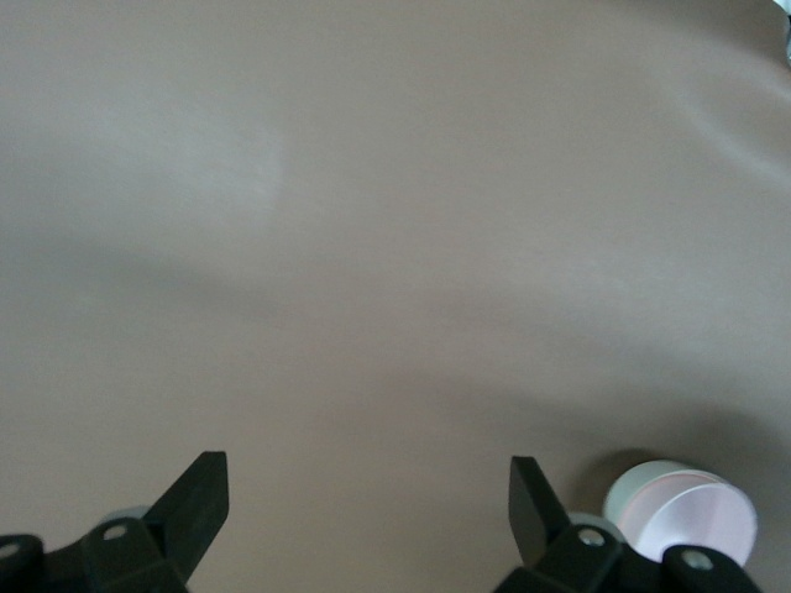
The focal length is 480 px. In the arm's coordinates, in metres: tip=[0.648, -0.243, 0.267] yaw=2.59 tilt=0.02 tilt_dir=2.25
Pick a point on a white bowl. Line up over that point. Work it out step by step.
White bowl: pixel (632, 491)
Going straight down, the gripper lands at: (381, 342)
Offset right in the image ≈ 0.219 m
Offset up in the image ≈ -0.133 m
Image right, in the arm's axes = (cos(yaw), sin(yaw)) = (cos(2.59), sin(2.59)) = (-0.852, 0.524)
Image up, in the arm's axes = (-sin(yaw), cos(yaw)) = (-0.524, -0.852)
Move = offset right × image right + offset up × image up = 0.219 × (-0.852, 0.524) + (-0.133) × (-0.524, -0.852) = (-0.117, 0.228) m
New position = tip + move = (0.648, -0.243) + (-0.117, 0.228) = (0.531, -0.015) m
Distance to move = √((-0.117)² + 0.228²) = 0.256 m
Lined up to begin with (within 0.02 m)? 0.256 ≥ 0.02, so no
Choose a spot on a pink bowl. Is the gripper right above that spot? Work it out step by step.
Pink bowl: pixel (695, 518)
Going straight down, the gripper lands at: (381, 342)
Offset right in the image ≈ 0.257 m
Offset up in the image ≈ -0.143 m
Image right, in the arm's axes = (cos(yaw), sin(yaw)) = (cos(2.59), sin(2.59)) = (-0.852, 0.524)
Image up, in the arm's axes = (-sin(yaw), cos(yaw)) = (-0.524, -0.852)
Move = offset right × image right + offset up × image up = 0.257 × (-0.852, 0.524) + (-0.143) × (-0.524, -0.852) = (-0.144, 0.257) m
New position = tip + move = (0.648, -0.243) + (-0.144, 0.257) = (0.504, 0.014) m
Distance to move = √((-0.144)² + 0.257²) = 0.295 m
Lined up (within 0.02 m)? 0.295 ≥ 0.02, so no
